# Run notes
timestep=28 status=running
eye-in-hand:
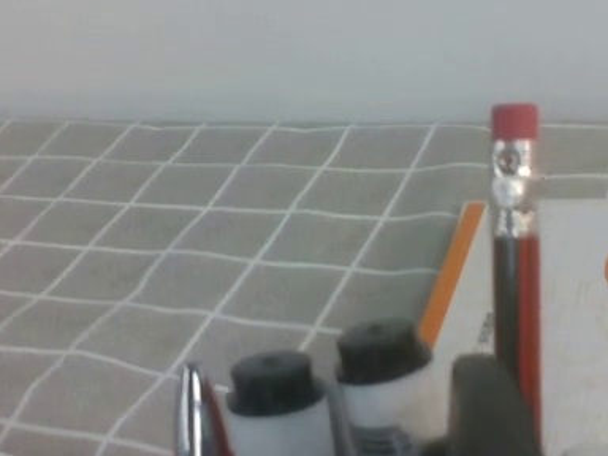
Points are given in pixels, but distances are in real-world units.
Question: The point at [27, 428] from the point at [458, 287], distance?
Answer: Approximately 174 millimeters

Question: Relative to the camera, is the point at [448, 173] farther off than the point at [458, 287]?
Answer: Yep

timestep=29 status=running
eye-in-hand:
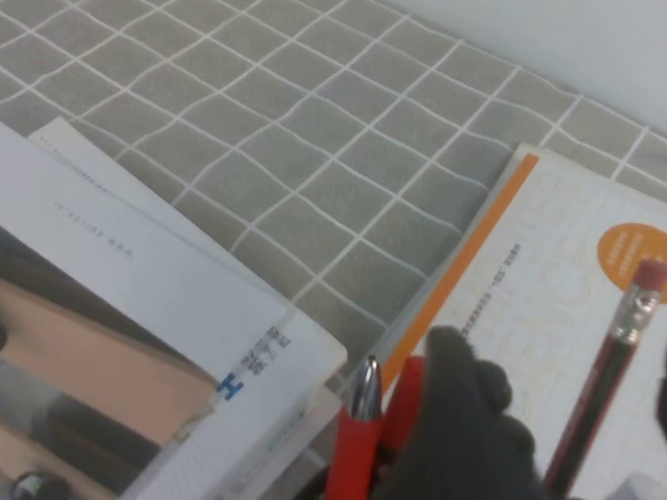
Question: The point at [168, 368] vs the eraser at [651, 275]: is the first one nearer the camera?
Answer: Nope

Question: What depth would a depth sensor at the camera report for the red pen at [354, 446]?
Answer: Approximately 171 millimeters

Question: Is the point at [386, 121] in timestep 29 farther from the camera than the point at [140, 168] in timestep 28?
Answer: Nope

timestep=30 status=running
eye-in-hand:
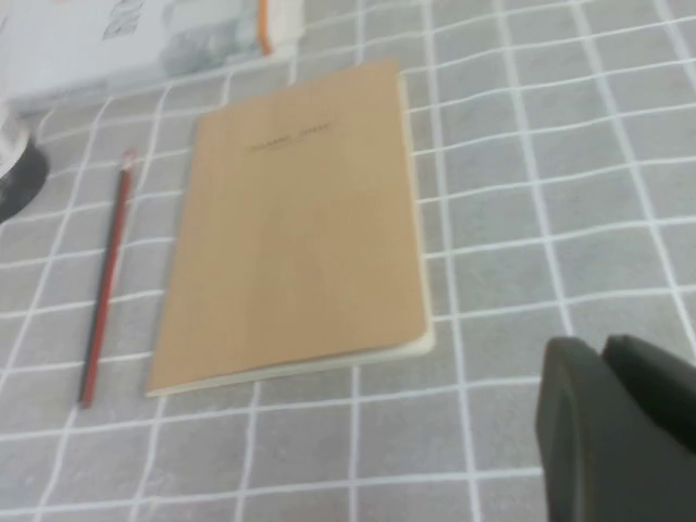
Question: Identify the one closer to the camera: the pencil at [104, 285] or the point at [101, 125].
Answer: The pencil at [104, 285]

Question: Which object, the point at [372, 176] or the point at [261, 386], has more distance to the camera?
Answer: The point at [372, 176]

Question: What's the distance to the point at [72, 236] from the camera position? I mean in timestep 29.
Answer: Approximately 313 millimeters

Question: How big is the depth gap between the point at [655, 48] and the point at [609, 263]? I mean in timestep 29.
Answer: Approximately 74 millimeters

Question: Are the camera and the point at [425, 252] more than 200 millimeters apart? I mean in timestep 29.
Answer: Yep

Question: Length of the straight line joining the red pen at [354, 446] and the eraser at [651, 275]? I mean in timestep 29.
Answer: Approximately 85 millimeters

